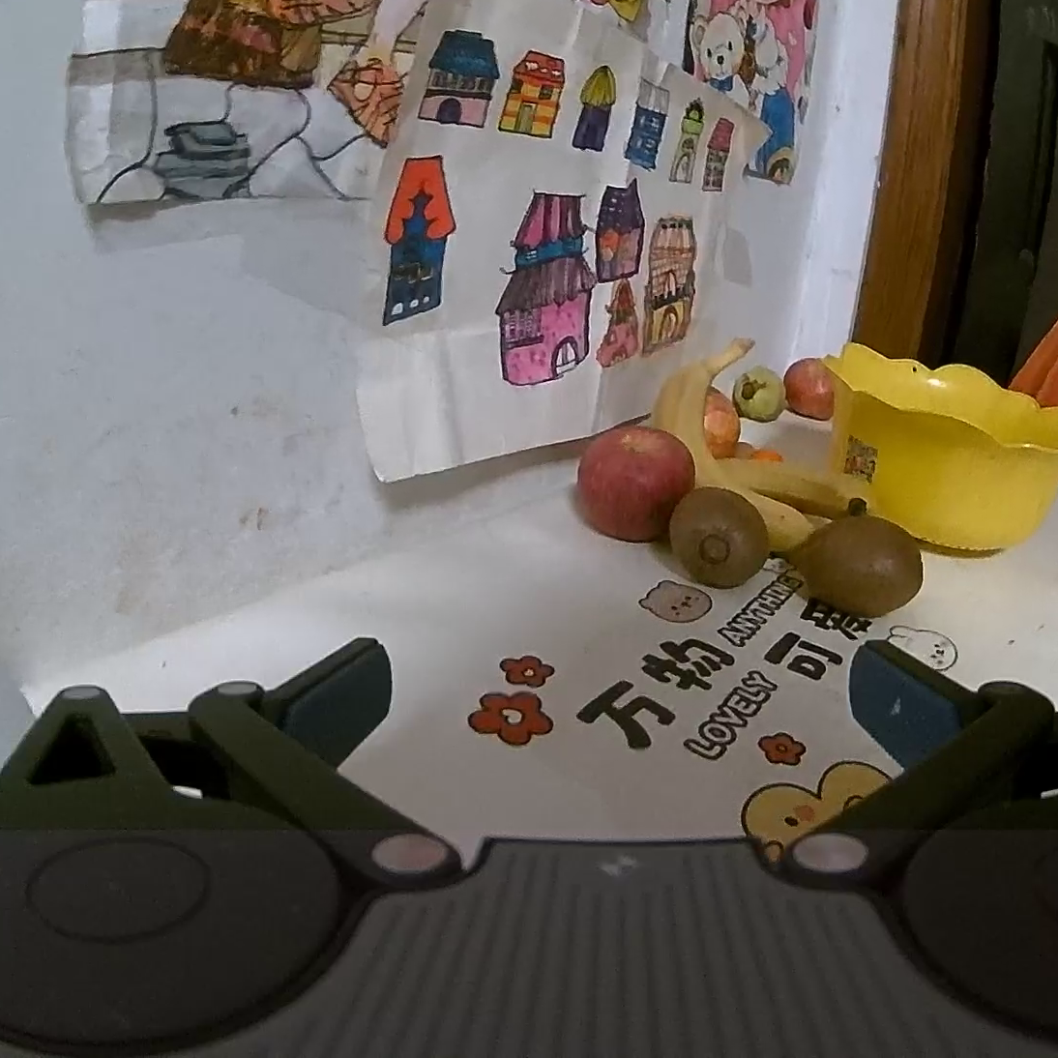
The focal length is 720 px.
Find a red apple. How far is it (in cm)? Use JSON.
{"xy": [638, 470], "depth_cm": 39.8}
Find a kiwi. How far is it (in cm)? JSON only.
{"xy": [719, 536], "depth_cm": 36.3}
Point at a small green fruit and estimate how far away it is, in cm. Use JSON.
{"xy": [756, 392], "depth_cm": 67.7}
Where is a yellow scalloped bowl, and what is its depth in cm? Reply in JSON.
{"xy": [965, 461], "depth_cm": 39.9}
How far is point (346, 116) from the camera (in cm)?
26.2
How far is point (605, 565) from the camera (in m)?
0.384
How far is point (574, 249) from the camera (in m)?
0.413
